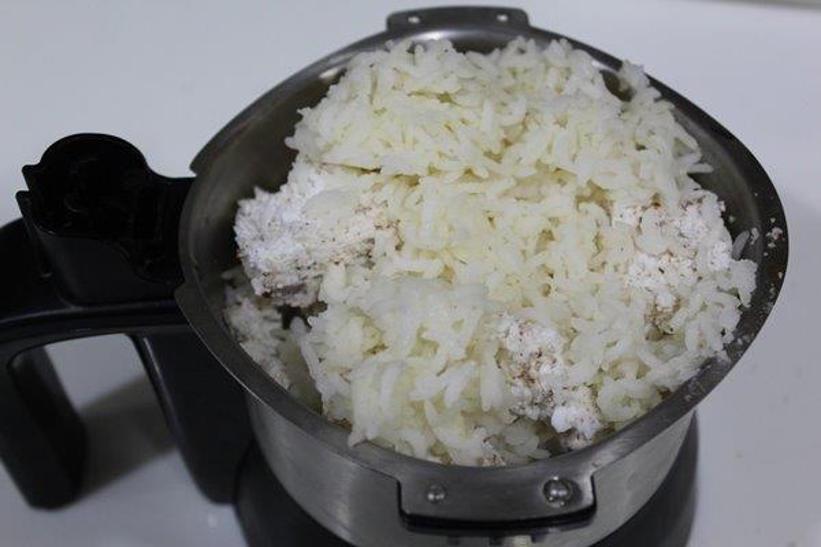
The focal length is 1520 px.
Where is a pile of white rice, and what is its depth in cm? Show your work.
Position in the image: (485, 253)
Opposite edges: (234, 274), (731, 245)
Span in pixels = √((731 − 234)² + (274 − 245)²) = 498 px
True span ≈ 11.0 cm
Distance = focal length × true span ÷ span in pixels = 1520 × 11.0 ÷ 498 = 33.6 cm
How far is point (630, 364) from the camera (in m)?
0.32
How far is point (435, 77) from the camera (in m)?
0.35
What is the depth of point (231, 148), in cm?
35.7
